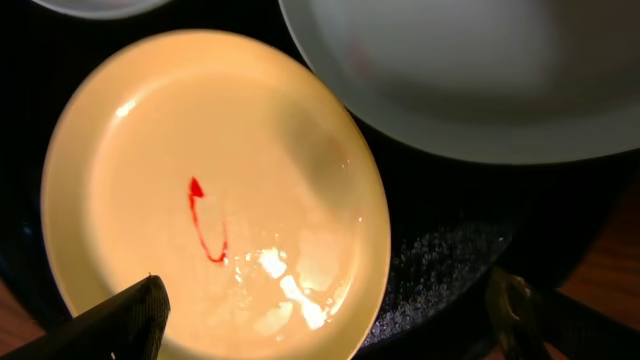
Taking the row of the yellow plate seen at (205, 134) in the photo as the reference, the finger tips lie below it.
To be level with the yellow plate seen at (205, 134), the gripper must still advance 8.7 cm.
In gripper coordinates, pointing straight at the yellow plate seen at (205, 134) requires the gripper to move up.
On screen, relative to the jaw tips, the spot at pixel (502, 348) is lower.
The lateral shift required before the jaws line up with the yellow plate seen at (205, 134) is 5.7 cm to the left.
